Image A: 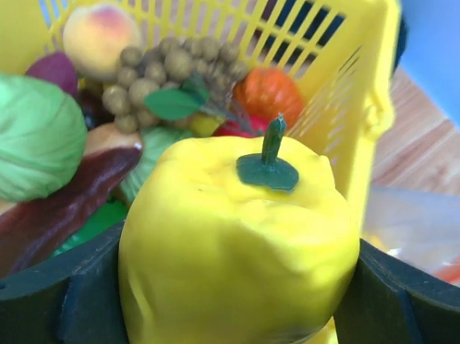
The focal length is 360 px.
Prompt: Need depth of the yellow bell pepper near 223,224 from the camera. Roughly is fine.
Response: 84 millimetres.

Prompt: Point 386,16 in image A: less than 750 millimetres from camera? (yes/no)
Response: Yes.

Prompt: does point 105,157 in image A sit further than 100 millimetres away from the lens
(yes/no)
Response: Yes.

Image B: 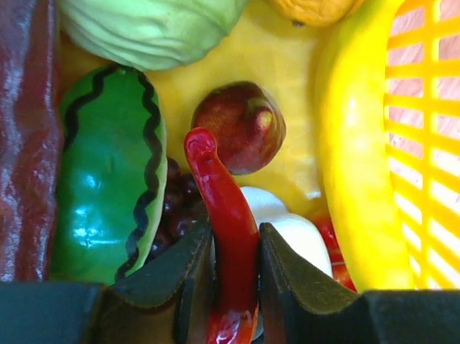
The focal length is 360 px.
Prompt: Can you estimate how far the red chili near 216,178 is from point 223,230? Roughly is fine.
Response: 17 millimetres.

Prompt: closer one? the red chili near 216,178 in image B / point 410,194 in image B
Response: The red chili near 216,178 in image B.

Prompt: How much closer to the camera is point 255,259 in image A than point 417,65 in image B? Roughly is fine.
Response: 71 millimetres.

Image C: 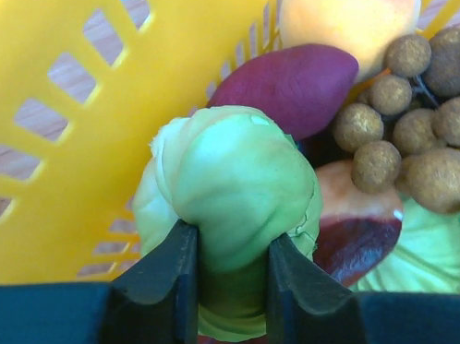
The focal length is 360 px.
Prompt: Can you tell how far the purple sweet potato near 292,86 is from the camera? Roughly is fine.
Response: 176 millimetres.

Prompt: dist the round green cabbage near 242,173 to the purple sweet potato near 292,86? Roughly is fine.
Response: 81 millimetres.

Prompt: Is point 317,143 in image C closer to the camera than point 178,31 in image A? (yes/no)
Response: Yes.

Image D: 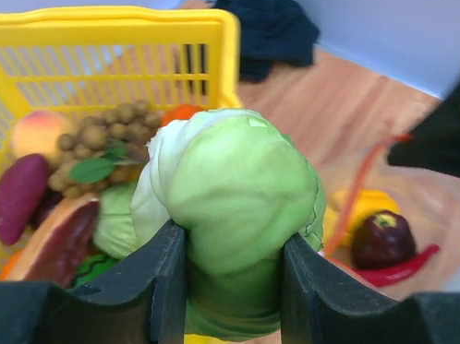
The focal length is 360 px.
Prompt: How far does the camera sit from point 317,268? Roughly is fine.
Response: 91 millimetres.

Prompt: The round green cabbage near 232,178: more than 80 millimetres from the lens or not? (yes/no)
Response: Yes.

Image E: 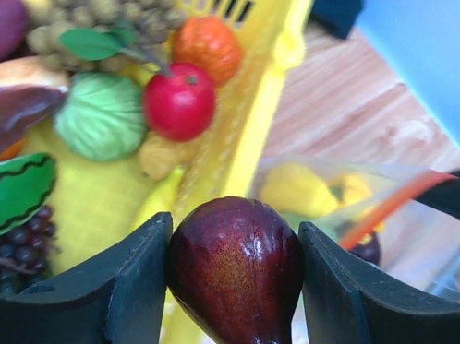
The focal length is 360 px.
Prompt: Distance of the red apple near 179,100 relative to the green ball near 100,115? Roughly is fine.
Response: 84 millimetres.

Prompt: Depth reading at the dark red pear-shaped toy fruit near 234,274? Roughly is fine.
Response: 115 millimetres.

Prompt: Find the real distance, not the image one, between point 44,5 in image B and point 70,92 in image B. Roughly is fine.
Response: 57 millimetres.

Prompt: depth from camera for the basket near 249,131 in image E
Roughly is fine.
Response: 233 millimetres.

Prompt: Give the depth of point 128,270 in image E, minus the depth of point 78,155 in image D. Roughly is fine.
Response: -320 millimetres.

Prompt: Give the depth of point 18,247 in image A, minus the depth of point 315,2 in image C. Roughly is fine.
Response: 84 millimetres.

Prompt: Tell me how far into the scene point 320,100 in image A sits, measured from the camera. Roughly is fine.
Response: 365 millimetres.

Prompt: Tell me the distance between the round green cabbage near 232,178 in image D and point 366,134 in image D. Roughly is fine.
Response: 525 millimetres.

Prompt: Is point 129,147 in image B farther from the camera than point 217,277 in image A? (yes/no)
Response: Yes.

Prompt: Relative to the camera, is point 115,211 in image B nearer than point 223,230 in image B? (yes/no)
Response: No.

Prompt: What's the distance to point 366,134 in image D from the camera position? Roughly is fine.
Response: 589 millimetres.

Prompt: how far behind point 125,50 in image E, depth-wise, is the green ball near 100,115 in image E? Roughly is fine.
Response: 52 millimetres.

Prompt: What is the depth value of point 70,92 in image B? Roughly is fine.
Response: 174 millimetres.

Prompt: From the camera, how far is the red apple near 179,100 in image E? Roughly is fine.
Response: 354 millimetres.

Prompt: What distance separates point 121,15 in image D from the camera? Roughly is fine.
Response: 380 millimetres.

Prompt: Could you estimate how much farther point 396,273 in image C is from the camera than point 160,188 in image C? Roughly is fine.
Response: 78 millimetres.

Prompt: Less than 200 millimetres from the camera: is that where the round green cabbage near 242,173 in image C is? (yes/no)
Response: Yes.

